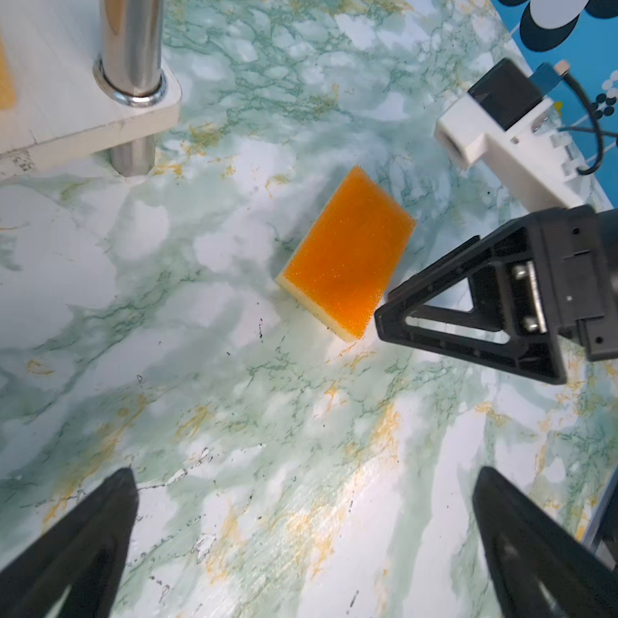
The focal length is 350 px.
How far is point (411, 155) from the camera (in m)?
0.339
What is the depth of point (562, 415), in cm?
32.7
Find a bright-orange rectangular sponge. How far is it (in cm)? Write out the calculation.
Position in the image: (339, 271)
Endpoints: (312, 226), (390, 279)
Size in the image = sqrt((390 - 312)**2 + (279 - 226)**2) = 94 px
True size ~ 6.8 cm
Distance = focal length * true size / size in the image = 350 * 6.8 / 94 = 25.3 cm
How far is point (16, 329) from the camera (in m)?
0.173
